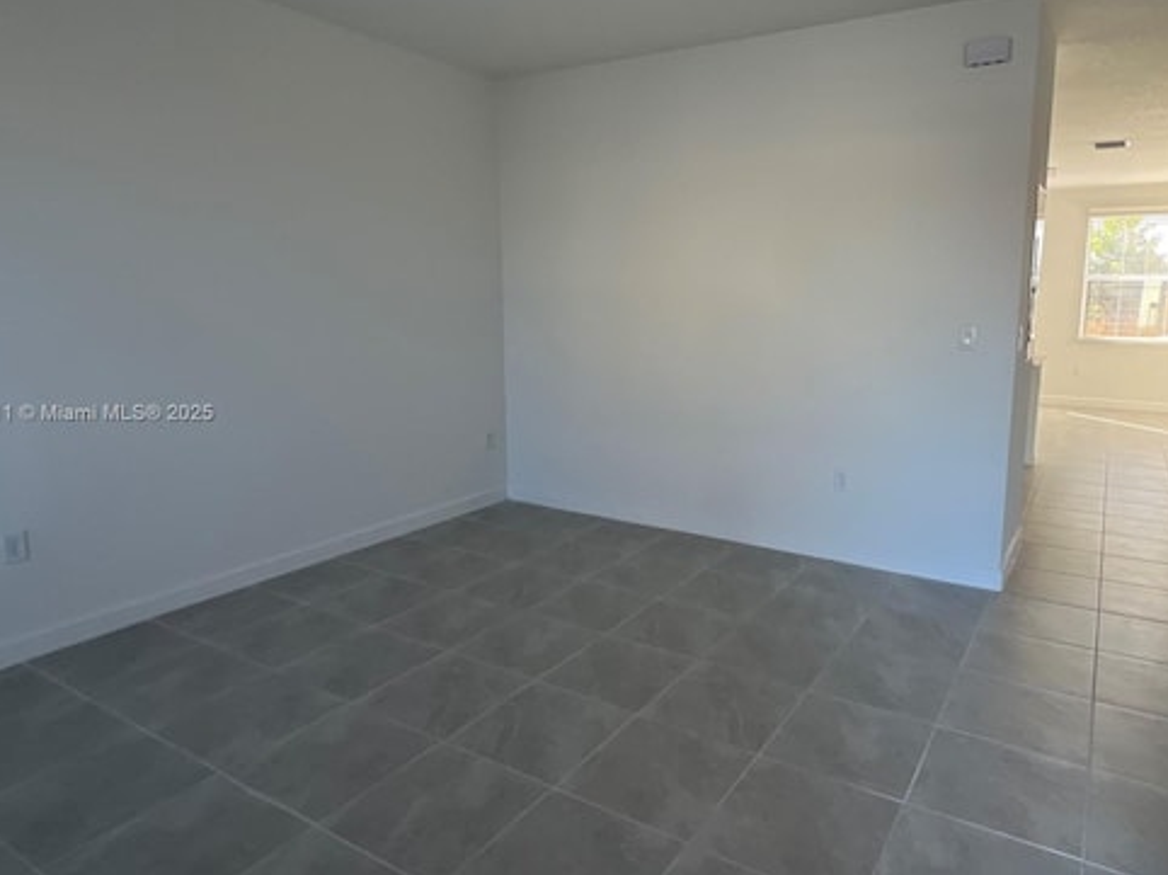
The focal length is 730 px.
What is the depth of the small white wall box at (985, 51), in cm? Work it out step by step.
Endpoints: (962, 54), (1013, 48)
Real span ~ 22.2 cm
Span in the image = sqrt((1013 - 962)**2 + (54 - 48)**2) = 51 px
Depth = focal length * real span / span in the image = 730 * 22.2 / 51 = 317.8 cm
